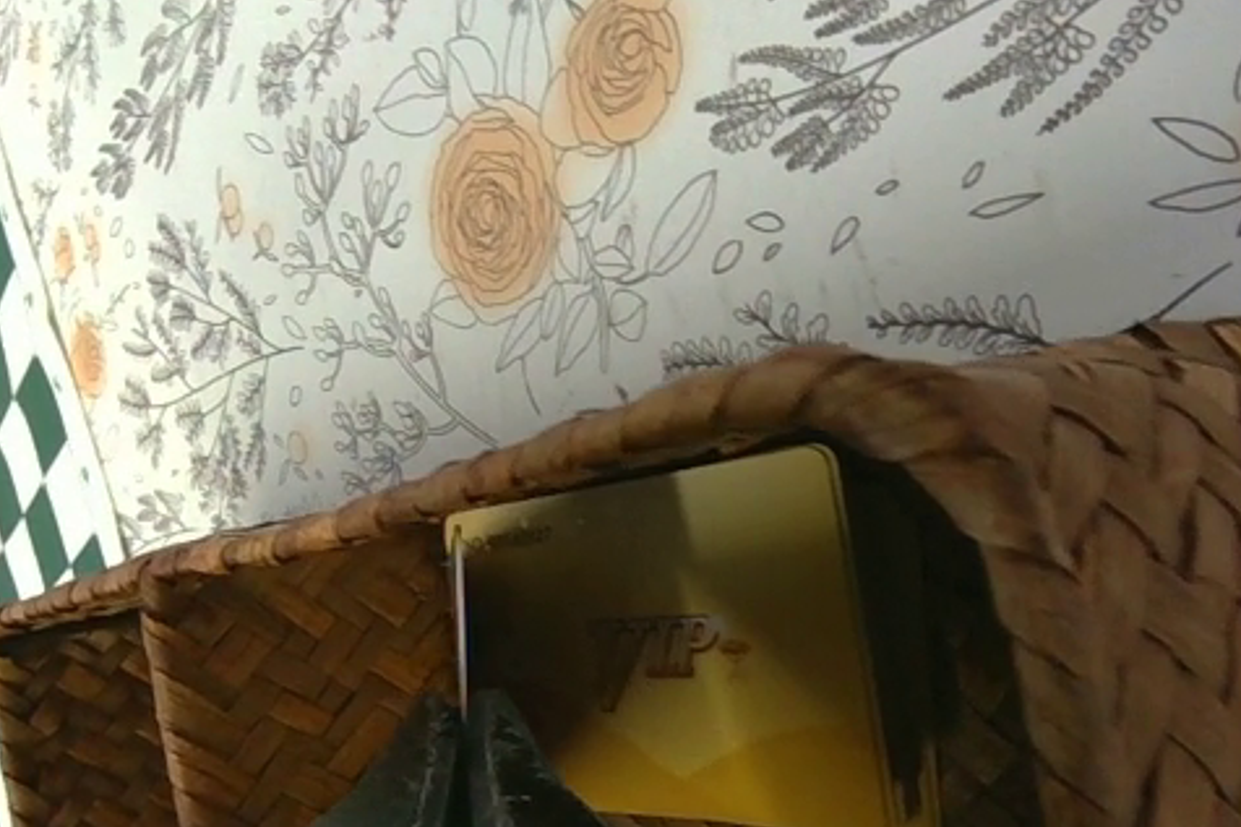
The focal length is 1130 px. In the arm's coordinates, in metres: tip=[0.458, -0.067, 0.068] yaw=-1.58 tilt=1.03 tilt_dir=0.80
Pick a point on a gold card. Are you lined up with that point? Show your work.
Gold card: at (666, 627)
Spot straight below the gripper: (670, 646)
Offset right in the picture ≈ -0.001 m
Offset up in the picture ≈ 0.003 m
Picture right, in the arm's axes = (cos(yaw), sin(yaw)) = (cos(-1.58), sin(-1.58)) = (-0.009, -1.000)
Picture up, in the arm's axes = (-sin(yaw), cos(yaw)) = (1.000, -0.009)
Move = offset right × picture right + offset up × picture up = -0.001 × (-0.009, -1.000) + 0.003 × (1.000, -0.009) = (0.003, 0.001) m
New position = tip + move = (0.458, -0.067) + (0.003, 0.001) = (0.461, -0.066) m
Length of the move = √(0.003² + 0.001²) = 0.003 m
Lined up (within 0.02 m)? 0.003 < 0.02, so yes
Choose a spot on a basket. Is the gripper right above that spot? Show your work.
Basket: at (1187, 750)
Spot straight below the gripper: (670, 646)
Offset right in the picture ≈ 0.083 m
Offset up in the picture ≈ 0.020 m, after correcting for the viewing angle (in raw pixels, the point is below the landing spot)
Picture right, in the arm's axes = (cos(yaw), sin(yaw)) = (cos(-1.58), sin(-1.58)) = (-0.009, -1.000)
Picture up, in the arm's axes = (-sin(yaw), cos(yaw)) = (1.000, -0.009)
Move = offset right × picture right + offset up × picture up = 0.083 × (-0.009, -1.000) + 0.020 × (1.000, -0.009) = (0.019, -0.083) m
New position = tip + move = (0.458, -0.067) + (0.019, -0.083) = (0.477, -0.150) m
Length of the move = √(0.019² + (-0.083)²) = 0.085 m
Lined up (within 0.02 m)? 0.085 ≥ 0.02, so no
